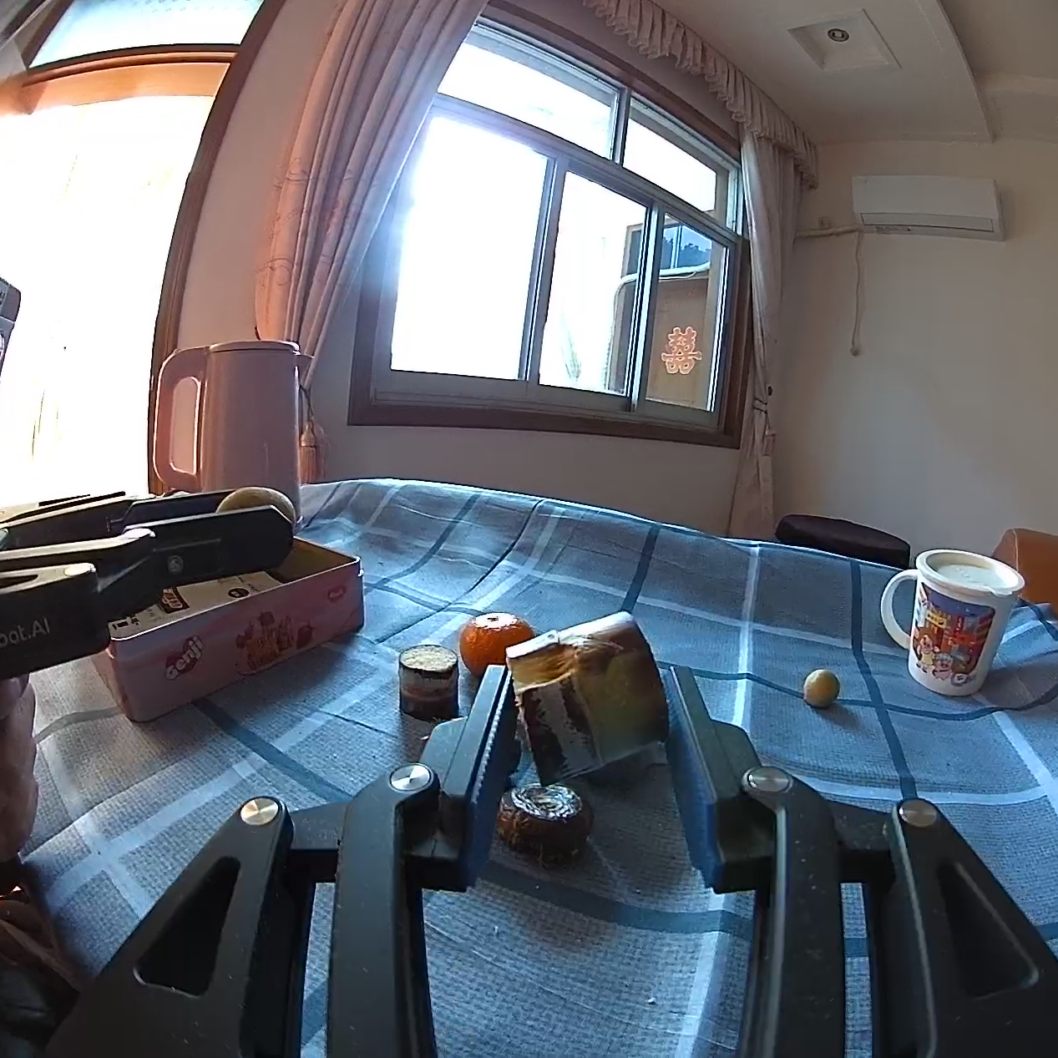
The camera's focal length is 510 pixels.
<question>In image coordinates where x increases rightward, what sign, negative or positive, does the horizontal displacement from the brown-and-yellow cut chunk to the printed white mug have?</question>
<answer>positive</answer>
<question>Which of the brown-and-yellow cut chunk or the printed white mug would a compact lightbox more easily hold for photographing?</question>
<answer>the brown-and-yellow cut chunk</answer>
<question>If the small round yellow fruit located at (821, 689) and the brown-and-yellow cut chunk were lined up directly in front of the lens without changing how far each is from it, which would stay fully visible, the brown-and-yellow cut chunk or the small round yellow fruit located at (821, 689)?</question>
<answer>the brown-and-yellow cut chunk</answer>
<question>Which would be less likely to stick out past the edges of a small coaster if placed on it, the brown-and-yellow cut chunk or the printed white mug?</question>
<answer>the brown-and-yellow cut chunk</answer>
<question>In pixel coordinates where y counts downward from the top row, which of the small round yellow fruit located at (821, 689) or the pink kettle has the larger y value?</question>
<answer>the small round yellow fruit</answer>
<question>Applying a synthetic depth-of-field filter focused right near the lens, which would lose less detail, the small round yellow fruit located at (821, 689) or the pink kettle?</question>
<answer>the small round yellow fruit</answer>
